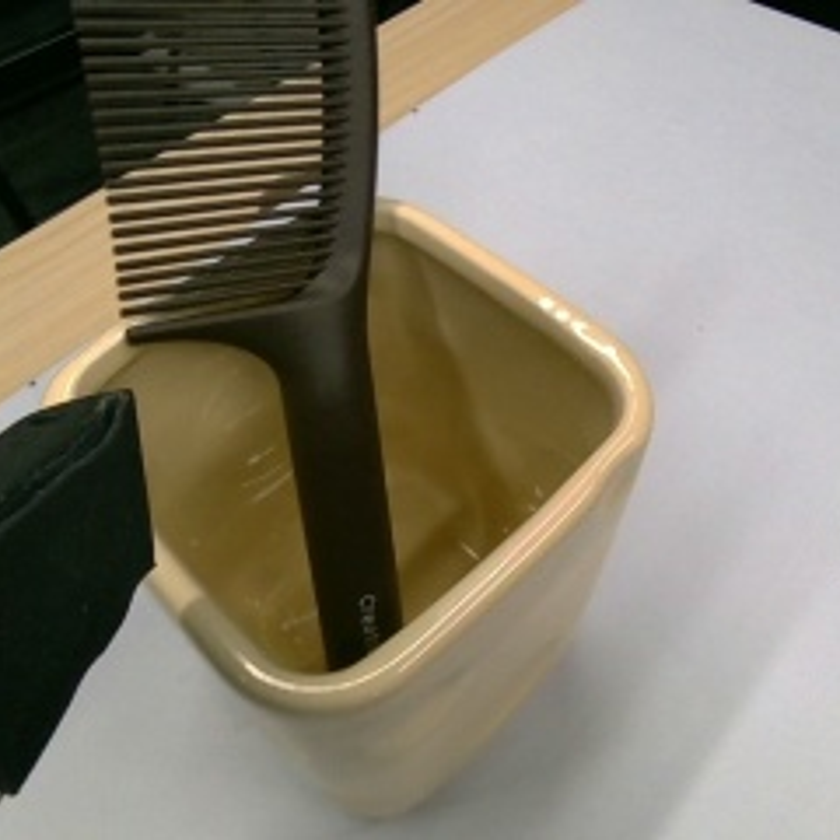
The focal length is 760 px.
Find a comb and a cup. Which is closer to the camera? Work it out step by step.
Comb: pixel (229, 82), depth ≈ 12.7 cm
Cup: pixel (512, 390), depth ≈ 16.0 cm
Comparison: 12.7 < 16.0
Closer to the camera: comb
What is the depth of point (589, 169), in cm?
32.7
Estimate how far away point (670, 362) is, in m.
0.267
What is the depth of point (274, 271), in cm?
13.9
